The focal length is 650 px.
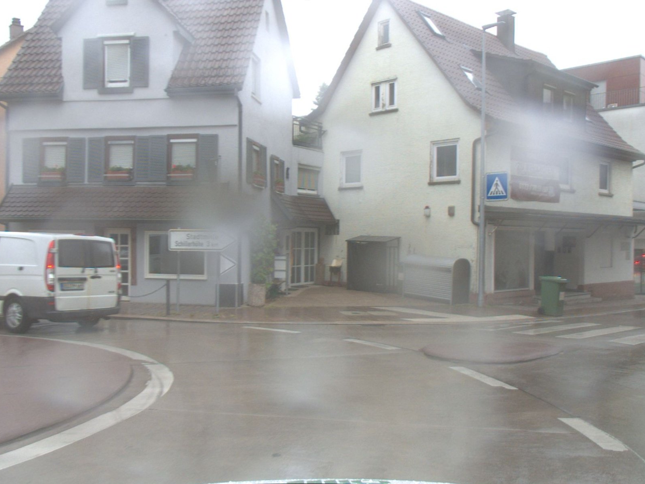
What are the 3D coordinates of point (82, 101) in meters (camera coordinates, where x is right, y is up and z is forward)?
(-6.78, 3.80, 18.21)

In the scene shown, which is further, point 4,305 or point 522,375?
point 4,305

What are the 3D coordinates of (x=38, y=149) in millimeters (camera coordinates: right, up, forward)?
(-8214, 2544, 18611)

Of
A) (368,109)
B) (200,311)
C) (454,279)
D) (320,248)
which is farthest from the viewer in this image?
(320,248)

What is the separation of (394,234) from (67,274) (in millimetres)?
13480

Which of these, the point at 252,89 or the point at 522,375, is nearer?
the point at 522,375

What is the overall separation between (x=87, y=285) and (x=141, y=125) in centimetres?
705

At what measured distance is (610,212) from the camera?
26643 millimetres

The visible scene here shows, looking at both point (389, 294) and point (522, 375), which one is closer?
point (522, 375)

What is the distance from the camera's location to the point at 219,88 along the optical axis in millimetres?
17093

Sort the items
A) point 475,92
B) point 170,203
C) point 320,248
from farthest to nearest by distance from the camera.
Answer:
point 320,248
point 475,92
point 170,203

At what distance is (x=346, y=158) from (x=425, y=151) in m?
3.85

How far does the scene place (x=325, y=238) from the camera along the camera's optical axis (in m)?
25.5

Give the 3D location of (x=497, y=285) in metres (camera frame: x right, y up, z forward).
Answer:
(5.41, -1.28, 20.36)

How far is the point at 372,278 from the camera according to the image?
22.6 m

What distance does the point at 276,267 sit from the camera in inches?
830

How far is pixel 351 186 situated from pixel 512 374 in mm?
16555

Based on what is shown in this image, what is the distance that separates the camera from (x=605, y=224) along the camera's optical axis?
86.1 feet

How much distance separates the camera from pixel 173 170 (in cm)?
1769

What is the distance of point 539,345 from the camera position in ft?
36.5

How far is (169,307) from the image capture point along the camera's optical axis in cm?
1583

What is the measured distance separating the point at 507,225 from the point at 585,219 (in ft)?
10.4

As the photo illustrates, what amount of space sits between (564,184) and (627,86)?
616 inches
